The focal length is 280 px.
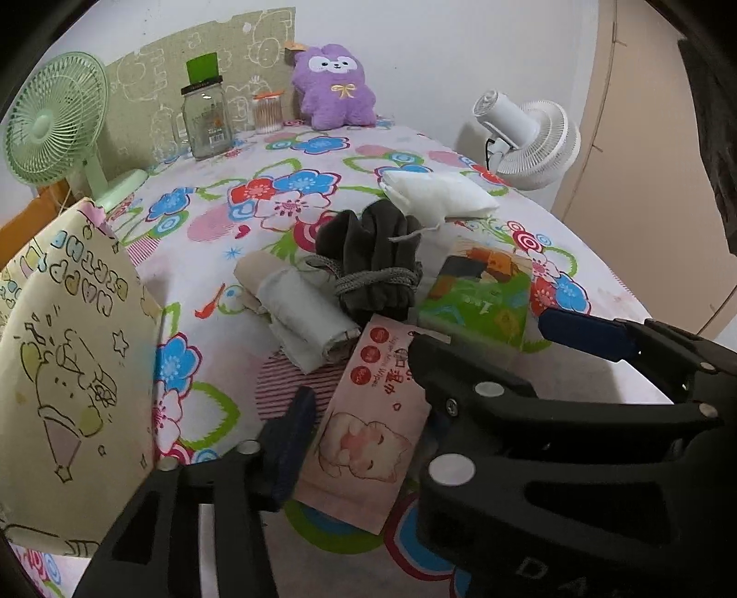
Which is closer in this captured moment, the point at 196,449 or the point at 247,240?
the point at 196,449

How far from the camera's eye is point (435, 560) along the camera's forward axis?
0.271ft

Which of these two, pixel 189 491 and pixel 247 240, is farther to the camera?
pixel 247 240

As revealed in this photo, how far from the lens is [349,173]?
0.903ft

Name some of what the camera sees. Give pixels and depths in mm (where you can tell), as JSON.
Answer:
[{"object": "rolled pale cloth", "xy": [303, 313], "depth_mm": 135}, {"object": "beige roll", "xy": [253, 275], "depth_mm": 155}, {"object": "pink wet-wipe packet", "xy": [368, 414], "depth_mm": 111}, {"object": "green tissue box", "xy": [479, 294], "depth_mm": 135}, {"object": "yellow birthday gift bag", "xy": [69, 359]}]

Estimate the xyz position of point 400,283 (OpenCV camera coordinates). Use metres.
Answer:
(0.013, -0.018, 0.132)

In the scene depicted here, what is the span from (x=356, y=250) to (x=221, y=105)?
1.392 ft

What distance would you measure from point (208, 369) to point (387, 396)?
97 mm

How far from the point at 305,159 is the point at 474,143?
65.2 cm

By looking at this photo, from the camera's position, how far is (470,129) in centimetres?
65.3

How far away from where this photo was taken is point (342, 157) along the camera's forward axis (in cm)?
30.6

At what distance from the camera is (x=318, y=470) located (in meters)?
0.100

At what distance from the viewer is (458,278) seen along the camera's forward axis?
14.2cm

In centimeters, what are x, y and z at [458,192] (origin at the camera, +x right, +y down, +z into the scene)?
(7.0, -10.3, 20.4)

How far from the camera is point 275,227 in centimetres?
21.1

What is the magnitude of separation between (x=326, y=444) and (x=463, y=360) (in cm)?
6.5

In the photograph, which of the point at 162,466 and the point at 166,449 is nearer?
the point at 162,466

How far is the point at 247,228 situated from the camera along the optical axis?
21.2 centimetres
